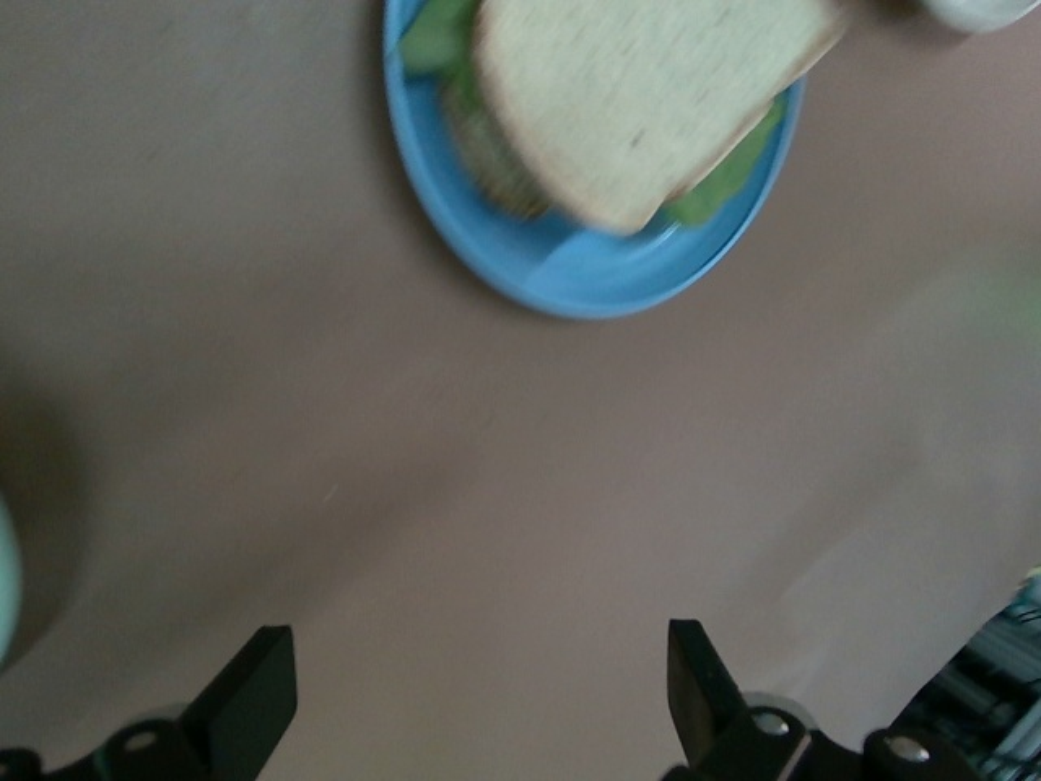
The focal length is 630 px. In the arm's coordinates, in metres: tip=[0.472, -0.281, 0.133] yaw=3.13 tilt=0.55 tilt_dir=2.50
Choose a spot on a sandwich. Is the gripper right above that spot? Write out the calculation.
Sandwich: pixel (643, 90)
Where the gripper would land: (360, 428)
Gap right in the picture ≈ 0.104 m
Gap up in the picture ≈ 0.134 m
Picture right, in the arm's axes = (cos(yaw), sin(yaw)) = (cos(3.13), sin(3.13)) = (-1.000, 0.012)
Picture up, in the arm's axes = (-sin(yaw), cos(yaw)) = (-0.012, -1.000)
Move = gap right × picture right + gap up × picture up = 0.104 × (-1.000, 0.012) + 0.134 × (-0.012, -1.000) = (-0.106, -0.133) m
New position = tip + move = (0.472, -0.281) + (-0.106, -0.133) = (0.366, -0.414) m
Length of the move = √((-0.106)² + (-0.133)²) = 0.170 m
Lined up (within 0.02 m)? 0.170 ≥ 0.02, so no
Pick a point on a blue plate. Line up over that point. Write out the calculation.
Blue plate: pixel (571, 270)
Where the gripper would land: (360, 428)
Gap right in the picture ≈ 0.103 m
Gap up in the picture ≈ 0.061 m
Picture right, in the arm's axes = (cos(yaw), sin(yaw)) = (cos(3.13), sin(3.13)) = (-1.000, 0.012)
Picture up, in the arm's axes = (-sin(yaw), cos(yaw)) = (-0.012, -1.000)
Move = gap right × picture right + gap up × picture up = 0.103 × (-1.000, 0.012) + 0.061 × (-0.012, -1.000) = (-0.104, -0.060) m
New position = tip + move = (0.472, -0.281) + (-0.104, -0.060) = (0.368, -0.341) m
Length of the move = √((-0.104)² + (-0.060)²) = 0.120 m
Already lined up (within 0.02 m)? 0.120 ≥ 0.02, so no
